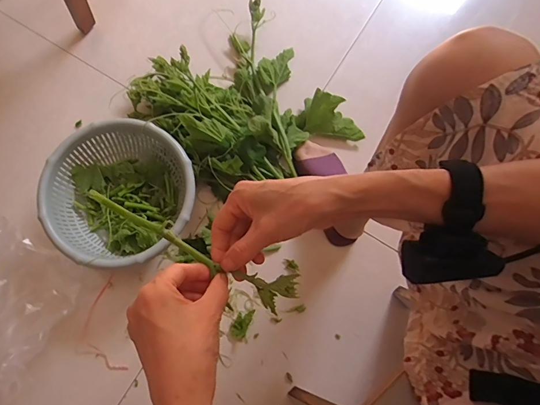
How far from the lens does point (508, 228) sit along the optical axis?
32.2cm

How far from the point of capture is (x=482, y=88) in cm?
33.7

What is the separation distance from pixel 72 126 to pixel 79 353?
1.564ft

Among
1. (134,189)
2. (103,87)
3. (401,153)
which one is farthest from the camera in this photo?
(103,87)

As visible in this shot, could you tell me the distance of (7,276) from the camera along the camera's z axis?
58.9 centimetres

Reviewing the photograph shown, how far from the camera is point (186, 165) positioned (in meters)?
0.669

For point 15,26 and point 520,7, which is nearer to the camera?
point 15,26

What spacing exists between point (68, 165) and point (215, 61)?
1.413 ft

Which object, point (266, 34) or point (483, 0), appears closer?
point (266, 34)

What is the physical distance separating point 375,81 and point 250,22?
0.324 metres

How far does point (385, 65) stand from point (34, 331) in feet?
3.021

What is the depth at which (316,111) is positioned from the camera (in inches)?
32.16

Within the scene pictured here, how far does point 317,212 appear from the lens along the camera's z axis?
1.004 feet

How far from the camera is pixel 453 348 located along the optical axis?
48.3 centimetres

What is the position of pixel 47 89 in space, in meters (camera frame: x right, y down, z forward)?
(-0.522, -0.265, 0.775)

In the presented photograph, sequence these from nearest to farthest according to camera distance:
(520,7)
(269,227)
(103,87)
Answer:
(269,227) → (103,87) → (520,7)

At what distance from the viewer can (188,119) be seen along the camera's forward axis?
0.671m

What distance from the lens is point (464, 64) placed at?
35.7 centimetres

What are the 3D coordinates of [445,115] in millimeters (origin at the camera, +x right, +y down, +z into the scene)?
(161, -83, 370)

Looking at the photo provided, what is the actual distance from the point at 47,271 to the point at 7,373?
195 mm

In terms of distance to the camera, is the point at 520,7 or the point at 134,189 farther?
the point at 520,7

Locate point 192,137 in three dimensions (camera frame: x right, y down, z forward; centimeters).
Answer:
(-15.5, -12.8, 69.9)

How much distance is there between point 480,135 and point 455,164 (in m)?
0.056
